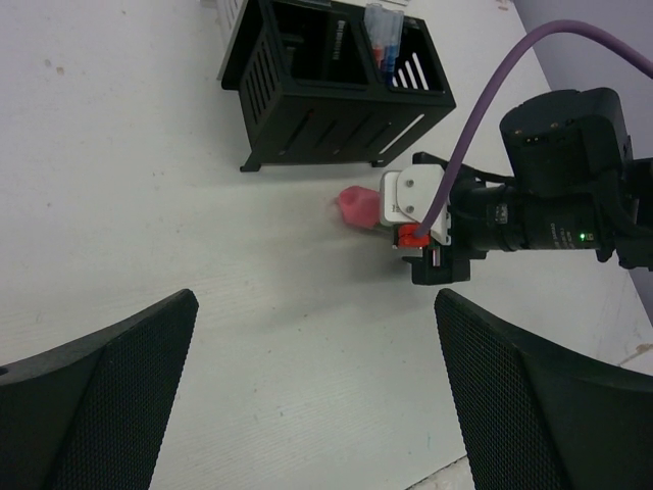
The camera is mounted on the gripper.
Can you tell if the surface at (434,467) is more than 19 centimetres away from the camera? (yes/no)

Yes.

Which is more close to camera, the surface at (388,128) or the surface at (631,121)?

The surface at (388,128).

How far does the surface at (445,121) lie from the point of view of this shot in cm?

58.4 centimetres.

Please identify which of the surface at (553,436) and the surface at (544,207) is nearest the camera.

The surface at (553,436).

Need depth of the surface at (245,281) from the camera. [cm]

37.8 centimetres.

